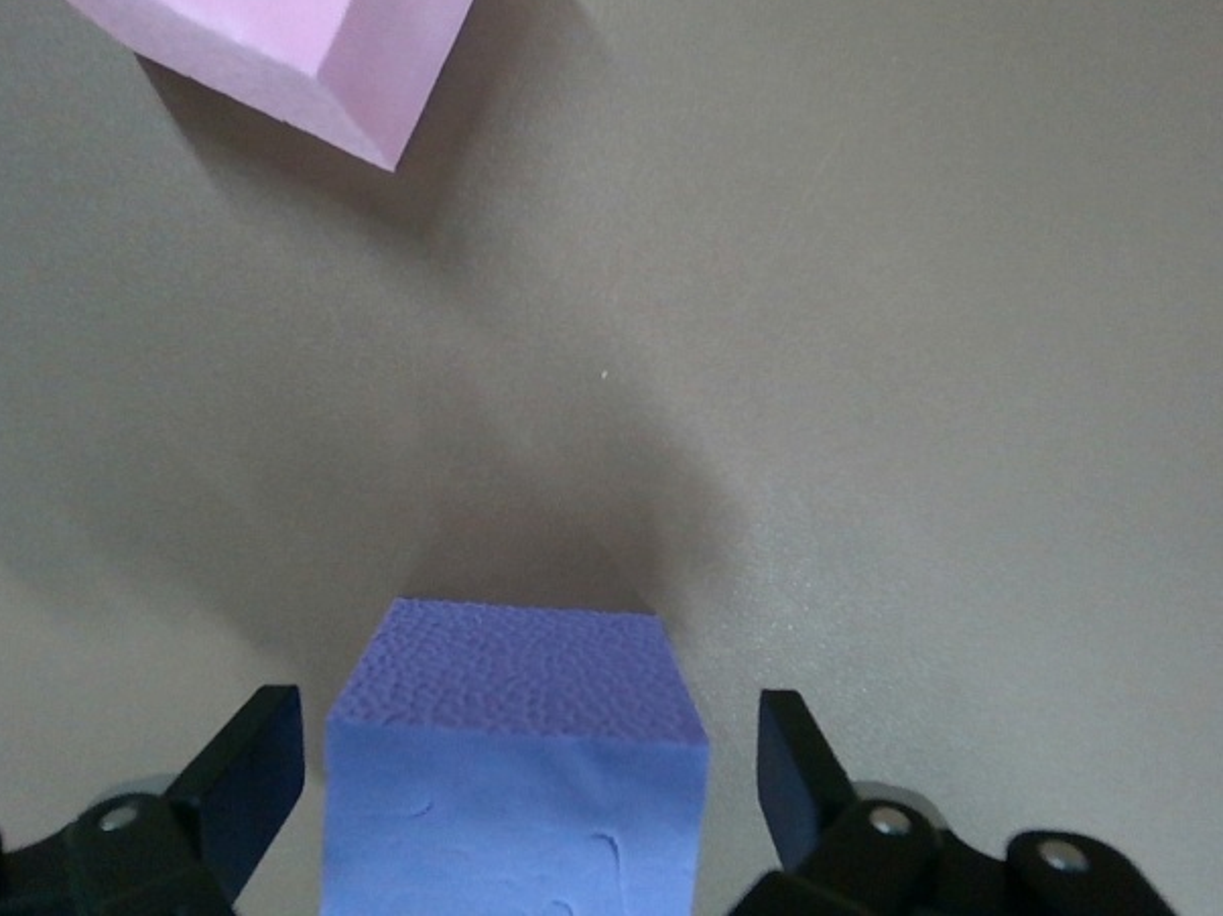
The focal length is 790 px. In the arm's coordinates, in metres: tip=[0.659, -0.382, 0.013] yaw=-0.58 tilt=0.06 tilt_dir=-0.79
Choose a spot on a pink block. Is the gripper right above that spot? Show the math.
Pink block: at (326, 33)
Going straight down, the gripper lands at: (529, 734)
Gap right in the picture ≈ -0.025 m
Gap up in the picture ≈ 0.124 m
Picture right, in the arm's axes = (cos(yaw), sin(yaw)) = (cos(-0.58), sin(-0.58)) = (0.836, -0.548)
Picture up, in the arm's axes = (-sin(yaw), cos(yaw)) = (0.548, 0.836)
Move = gap right * picture right + gap up * picture up = -0.025 * (0.836, -0.548) + 0.124 * (0.548, 0.836) = (0.047, 0.117) m
New position = tip + move = (0.659, -0.382) + (0.047, 0.117) = (0.706, -0.265) m
Length of the move = sqrt(0.047^2 + 0.117^2) = 0.126 m
Lined up (within 0.02 m)? 0.126 >= 0.02, so no
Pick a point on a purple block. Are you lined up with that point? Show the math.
Purple block: at (517, 752)
Going straight down, the gripper lands at: (529, 734)
Gap right in the picture ≈ -0.002 m
Gap up in the picture ≈ 0.019 m, after correcting for the viewing angle (in raw pixels, the point is below the landing spot)
Picture right, in the arm's axes = (cos(yaw), sin(yaw)) = (cos(-0.58), sin(-0.58)) = (0.836, -0.548)
Picture up, in the arm's axes = (-sin(yaw), cos(yaw)) = (0.548, 0.836)
Move = gap right * picture right + gap up * picture up = -0.002 * (0.836, -0.548) + 0.019 * (0.548, 0.836) = (0.009, 0.017) m
New position = tip + move = (0.659, -0.382) + (0.009, 0.017) = (0.668, -0.365) m
Length of the move = sqrt(0.009^2 + 0.017^2) = 0.019 m
Lined up (within 0.02 m)? 0.019 < 0.02, so yes
